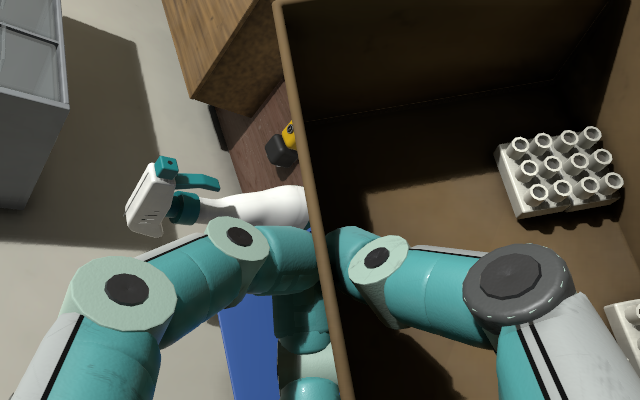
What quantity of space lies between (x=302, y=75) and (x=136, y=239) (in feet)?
1.570

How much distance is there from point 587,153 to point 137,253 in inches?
20.41

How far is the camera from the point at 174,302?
8.0cm

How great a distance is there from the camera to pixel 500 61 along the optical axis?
0.596 ft

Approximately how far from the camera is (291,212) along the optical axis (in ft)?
1.630

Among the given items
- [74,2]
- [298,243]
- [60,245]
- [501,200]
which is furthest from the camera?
[74,2]

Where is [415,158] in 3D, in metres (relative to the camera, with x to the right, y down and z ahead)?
(0.040, -0.017, 0.189)

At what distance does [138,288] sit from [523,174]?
142 mm

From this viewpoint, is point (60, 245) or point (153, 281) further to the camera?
point (60, 245)

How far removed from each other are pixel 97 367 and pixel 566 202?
0.165m

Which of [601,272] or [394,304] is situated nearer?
[394,304]

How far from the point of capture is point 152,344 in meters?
0.073

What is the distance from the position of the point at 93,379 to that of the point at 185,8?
0.803m

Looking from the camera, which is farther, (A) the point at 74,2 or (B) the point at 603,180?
(A) the point at 74,2

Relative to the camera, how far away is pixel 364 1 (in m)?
0.140

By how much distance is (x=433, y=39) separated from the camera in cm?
16.2

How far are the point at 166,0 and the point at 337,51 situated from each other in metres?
0.787

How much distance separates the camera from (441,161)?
0.617 feet

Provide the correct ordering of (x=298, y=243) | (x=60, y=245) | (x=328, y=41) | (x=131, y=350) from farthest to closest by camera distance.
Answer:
(x=60, y=245) > (x=328, y=41) > (x=298, y=243) > (x=131, y=350)

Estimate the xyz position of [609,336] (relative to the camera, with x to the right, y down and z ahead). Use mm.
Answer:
(43, 20, 67)

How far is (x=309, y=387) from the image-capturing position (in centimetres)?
11.6

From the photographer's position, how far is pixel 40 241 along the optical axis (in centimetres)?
49.7

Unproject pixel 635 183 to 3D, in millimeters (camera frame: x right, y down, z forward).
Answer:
(113, -6, 162)
